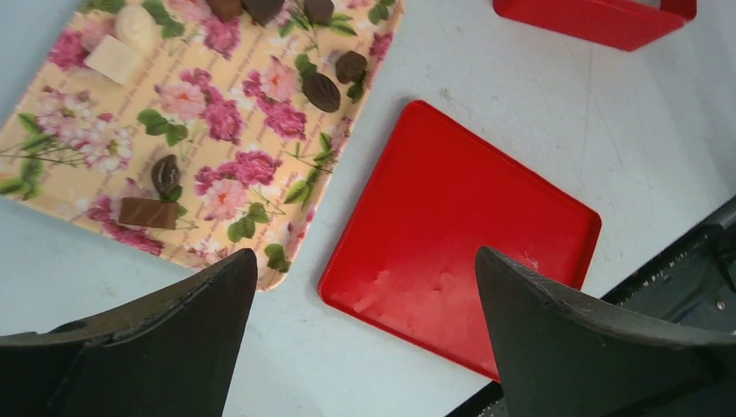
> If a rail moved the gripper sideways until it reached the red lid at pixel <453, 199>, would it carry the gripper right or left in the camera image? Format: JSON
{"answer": "right"}
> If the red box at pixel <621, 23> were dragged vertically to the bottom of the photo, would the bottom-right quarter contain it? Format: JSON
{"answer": "yes"}
